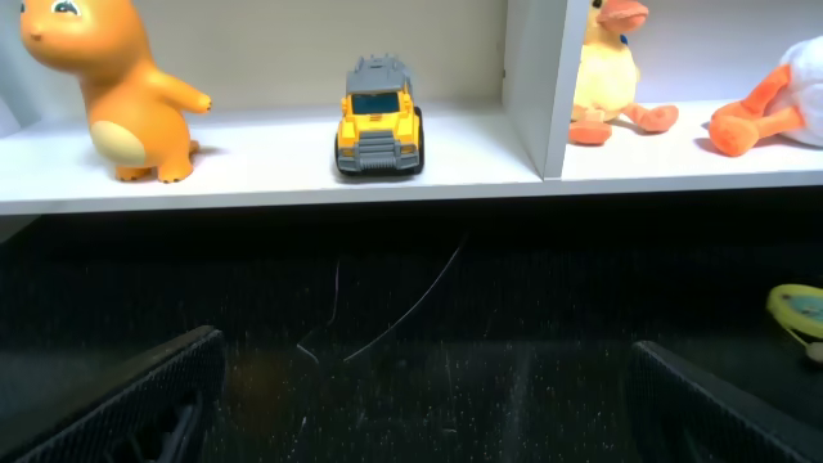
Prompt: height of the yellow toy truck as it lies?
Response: About 2.7 inches.

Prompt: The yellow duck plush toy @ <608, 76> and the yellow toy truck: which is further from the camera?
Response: The yellow duck plush toy.

